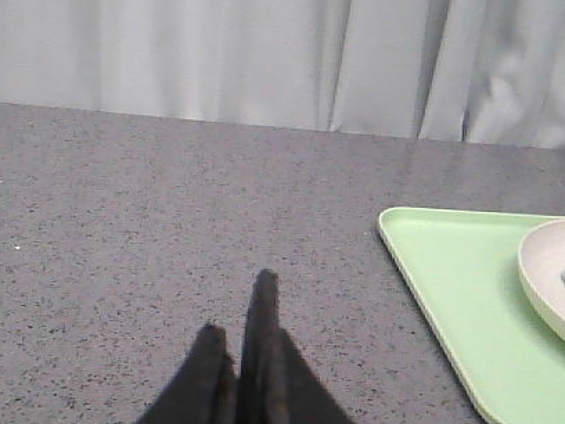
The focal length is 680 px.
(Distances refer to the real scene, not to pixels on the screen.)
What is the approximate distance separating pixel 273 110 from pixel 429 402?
0.43 metres

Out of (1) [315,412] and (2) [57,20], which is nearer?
(1) [315,412]

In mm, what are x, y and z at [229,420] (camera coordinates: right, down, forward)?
(-8, 31, 101)

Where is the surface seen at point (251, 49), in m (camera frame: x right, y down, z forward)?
(-0.034, -0.174, 0.730)

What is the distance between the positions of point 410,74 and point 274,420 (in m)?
0.72

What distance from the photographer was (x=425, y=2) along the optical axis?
730 mm

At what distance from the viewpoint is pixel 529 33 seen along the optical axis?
0.77 meters

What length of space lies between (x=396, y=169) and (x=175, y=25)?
10.85 inches

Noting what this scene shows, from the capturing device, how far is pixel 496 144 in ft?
2.72

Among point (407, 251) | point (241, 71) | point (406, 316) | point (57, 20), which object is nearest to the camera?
point (406, 316)

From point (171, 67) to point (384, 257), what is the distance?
327 mm

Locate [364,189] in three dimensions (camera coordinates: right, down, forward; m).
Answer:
(0.080, -0.022, 0.665)

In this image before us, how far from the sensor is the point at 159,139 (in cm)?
69.6

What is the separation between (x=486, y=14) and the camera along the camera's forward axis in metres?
0.76

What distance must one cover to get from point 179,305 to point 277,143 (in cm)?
31.5

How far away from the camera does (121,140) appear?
67.7cm

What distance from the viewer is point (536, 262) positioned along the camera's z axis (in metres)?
0.55

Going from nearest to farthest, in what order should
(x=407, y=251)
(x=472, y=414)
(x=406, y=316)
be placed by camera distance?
1. (x=472, y=414)
2. (x=406, y=316)
3. (x=407, y=251)

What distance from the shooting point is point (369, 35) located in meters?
0.73

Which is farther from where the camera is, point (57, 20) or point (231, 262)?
point (57, 20)

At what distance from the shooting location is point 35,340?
404 mm

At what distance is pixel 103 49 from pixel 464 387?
49.6 cm

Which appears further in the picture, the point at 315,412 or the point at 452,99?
the point at 452,99
